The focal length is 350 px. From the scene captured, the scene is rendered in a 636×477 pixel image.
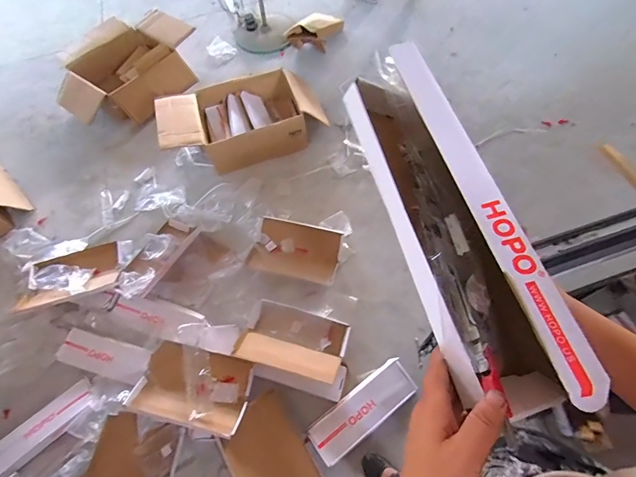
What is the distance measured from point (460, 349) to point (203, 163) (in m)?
1.957

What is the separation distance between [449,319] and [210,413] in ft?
3.898

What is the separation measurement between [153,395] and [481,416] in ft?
4.435

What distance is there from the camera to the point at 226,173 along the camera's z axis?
6.711 ft

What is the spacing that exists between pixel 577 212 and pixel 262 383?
178.4cm

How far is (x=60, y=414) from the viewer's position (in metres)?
1.347

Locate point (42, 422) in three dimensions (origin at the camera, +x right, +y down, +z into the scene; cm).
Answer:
(-107.0, 71.3, 135.5)

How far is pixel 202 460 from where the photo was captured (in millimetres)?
1228

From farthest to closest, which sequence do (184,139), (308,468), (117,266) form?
(184,139)
(117,266)
(308,468)

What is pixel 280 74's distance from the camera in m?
2.114

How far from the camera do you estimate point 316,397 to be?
133.9 centimetres

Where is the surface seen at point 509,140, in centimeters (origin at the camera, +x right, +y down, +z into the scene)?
(102.1, -52.0, 185.4)

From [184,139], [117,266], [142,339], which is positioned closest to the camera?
[142,339]

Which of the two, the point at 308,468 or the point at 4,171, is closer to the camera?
the point at 308,468

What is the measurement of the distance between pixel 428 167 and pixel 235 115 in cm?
188.6

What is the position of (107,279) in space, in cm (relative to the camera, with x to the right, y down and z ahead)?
(-94.8, 18.4, 156.9)

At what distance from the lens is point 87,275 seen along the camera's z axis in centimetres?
158.3

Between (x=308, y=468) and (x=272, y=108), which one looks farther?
(x=272, y=108)

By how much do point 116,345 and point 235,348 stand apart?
514 millimetres

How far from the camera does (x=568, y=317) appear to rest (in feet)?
0.902

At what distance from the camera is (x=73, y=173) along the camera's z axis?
6.647 ft

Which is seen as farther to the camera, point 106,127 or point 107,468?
point 106,127

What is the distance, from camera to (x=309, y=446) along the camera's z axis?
1.244 m
